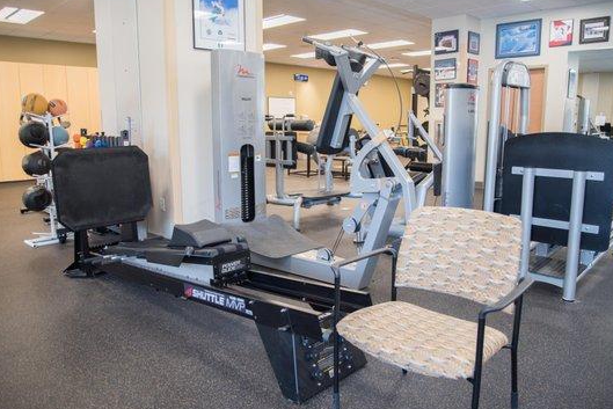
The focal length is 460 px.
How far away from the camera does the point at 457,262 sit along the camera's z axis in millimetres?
1945

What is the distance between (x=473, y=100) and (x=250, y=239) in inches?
97.5

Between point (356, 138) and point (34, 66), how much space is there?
7.63m

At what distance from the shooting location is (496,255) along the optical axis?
1.86 meters

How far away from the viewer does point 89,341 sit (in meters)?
2.63

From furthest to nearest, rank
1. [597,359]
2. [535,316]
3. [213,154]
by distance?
[213,154] > [535,316] > [597,359]

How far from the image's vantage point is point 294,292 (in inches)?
108

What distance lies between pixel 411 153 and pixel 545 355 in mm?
2742

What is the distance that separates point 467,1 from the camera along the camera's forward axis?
7145mm

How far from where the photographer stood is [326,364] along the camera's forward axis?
2189 millimetres

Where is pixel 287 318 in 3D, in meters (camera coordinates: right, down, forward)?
(-0.08, 0.50, 2.02)

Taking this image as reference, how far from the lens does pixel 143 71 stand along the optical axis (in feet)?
14.9

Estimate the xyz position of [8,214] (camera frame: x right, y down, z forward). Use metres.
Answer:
(-4.07, 0.14, 6.28)

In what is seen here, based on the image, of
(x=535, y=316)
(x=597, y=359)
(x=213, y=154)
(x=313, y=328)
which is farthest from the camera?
(x=213, y=154)

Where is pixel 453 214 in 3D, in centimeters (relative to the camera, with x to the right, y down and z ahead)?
(63, 4, 198)

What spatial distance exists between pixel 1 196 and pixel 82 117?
8.58 feet

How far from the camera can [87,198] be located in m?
3.53

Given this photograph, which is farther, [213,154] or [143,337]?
[213,154]

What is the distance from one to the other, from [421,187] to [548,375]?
2.28 m

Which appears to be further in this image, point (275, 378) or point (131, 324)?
point (131, 324)

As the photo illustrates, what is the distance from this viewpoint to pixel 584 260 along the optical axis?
3.78 meters

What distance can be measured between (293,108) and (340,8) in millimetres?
7633

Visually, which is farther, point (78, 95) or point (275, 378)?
point (78, 95)
